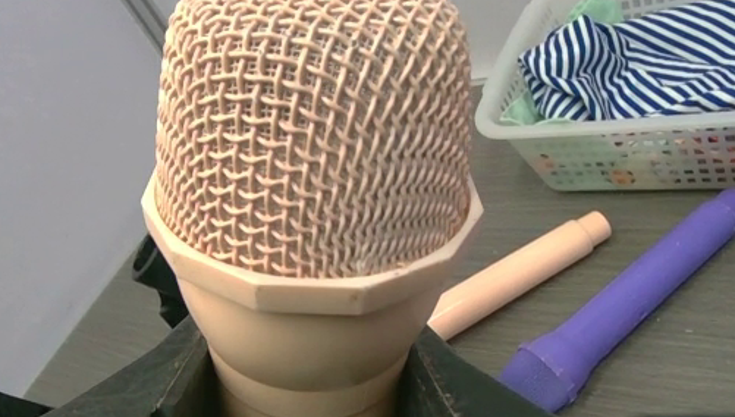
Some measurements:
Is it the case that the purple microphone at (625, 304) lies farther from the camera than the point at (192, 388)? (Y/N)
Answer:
Y
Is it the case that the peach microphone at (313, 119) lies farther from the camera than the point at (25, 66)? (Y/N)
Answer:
N
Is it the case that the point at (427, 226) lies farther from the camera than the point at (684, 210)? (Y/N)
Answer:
N
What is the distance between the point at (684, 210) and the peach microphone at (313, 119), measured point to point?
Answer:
51.8 cm
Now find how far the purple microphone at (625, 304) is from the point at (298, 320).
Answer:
41.1 cm
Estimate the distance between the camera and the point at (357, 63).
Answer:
7.8 cm
